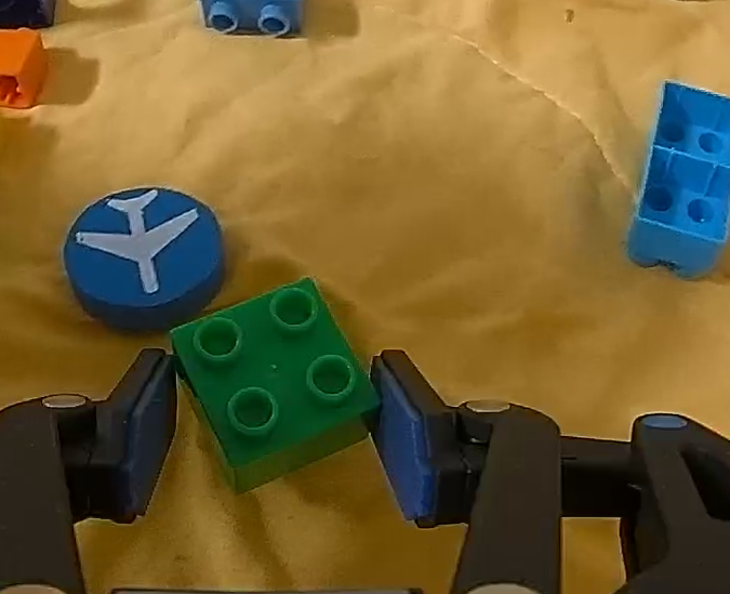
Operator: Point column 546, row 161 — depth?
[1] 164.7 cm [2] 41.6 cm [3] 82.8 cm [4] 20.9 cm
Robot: [4] 20.9 cm
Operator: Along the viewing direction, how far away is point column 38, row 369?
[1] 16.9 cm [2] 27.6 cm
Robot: [1] 16.9 cm
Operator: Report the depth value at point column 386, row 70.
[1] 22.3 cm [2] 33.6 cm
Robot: [1] 22.3 cm
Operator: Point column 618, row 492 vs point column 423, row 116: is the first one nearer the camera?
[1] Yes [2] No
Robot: [1] Yes
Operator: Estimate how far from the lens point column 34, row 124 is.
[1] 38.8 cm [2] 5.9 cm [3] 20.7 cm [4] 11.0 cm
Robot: [3] 20.7 cm
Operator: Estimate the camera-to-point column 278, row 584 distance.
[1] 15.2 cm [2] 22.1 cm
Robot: [1] 15.2 cm
